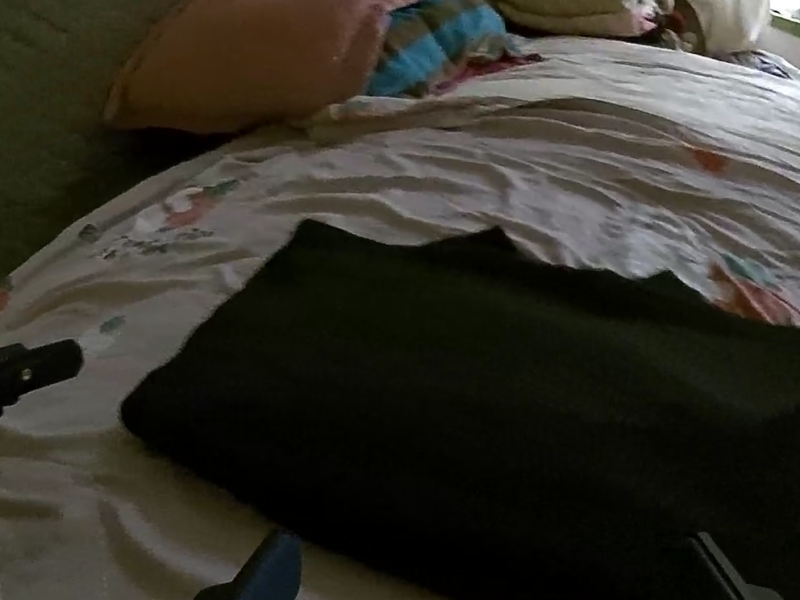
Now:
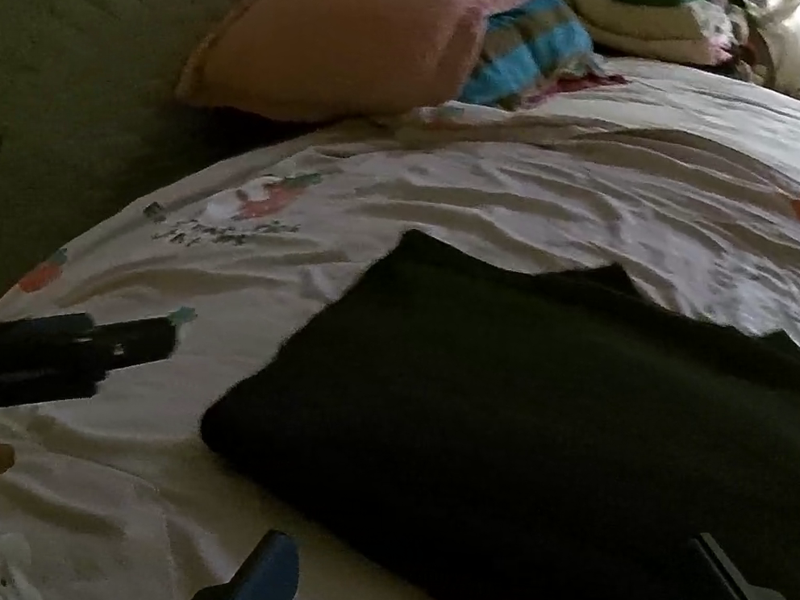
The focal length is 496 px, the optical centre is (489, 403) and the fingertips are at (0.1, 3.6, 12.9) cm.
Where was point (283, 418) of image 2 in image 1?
[190, 401]
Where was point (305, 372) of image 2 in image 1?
[207, 357]
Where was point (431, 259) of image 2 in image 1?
[323, 243]
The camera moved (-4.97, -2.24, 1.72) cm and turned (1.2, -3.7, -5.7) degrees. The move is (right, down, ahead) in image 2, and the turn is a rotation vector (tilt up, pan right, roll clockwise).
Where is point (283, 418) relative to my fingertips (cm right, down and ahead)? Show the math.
Match in image 1: (190, 401)
Lens distortion: too large to triangulate
Depth by eye ≈ 23.9 cm
Right of the camera ≈ -10.5 cm
Down from the camera ≈ 0.7 cm
From the fingertips = (right, down, depth) − fingertips = (-10.5, 0.7, 23.9) − (0.1, 3.6, 12.9) = (-10.6, -2.9, 11.0) cm
Is that point where the fingertips would close? no
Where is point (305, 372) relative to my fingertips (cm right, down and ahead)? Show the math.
Match in image 1: (207, 357)
Lens distortion: too large to triangulate
Depth by eye ≈ 26.7 cm
Right of the camera ≈ -10.4 cm
Down from the camera ≈ -1.7 cm
From the fingertips = (right, down, depth) − fingertips = (-10.4, -1.7, 26.7) − (0.1, 3.6, 12.9) = (-10.5, -5.3, 13.8) cm
Is that point where the fingertips would close? no
